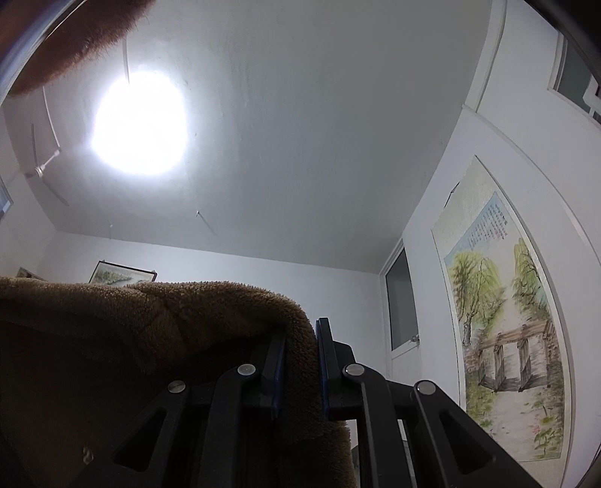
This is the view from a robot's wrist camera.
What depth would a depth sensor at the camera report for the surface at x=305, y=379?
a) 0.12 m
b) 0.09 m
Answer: b) 0.09 m
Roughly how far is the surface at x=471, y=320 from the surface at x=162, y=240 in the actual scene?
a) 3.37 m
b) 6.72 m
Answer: a) 3.37 m
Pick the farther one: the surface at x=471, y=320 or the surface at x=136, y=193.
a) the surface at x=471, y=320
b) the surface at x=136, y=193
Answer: b) the surface at x=136, y=193
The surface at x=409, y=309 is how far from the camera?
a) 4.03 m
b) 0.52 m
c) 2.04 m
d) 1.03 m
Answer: c) 2.04 m
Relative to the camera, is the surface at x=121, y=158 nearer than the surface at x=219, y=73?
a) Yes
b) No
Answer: b) No
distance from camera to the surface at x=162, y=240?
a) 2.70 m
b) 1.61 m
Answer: a) 2.70 m
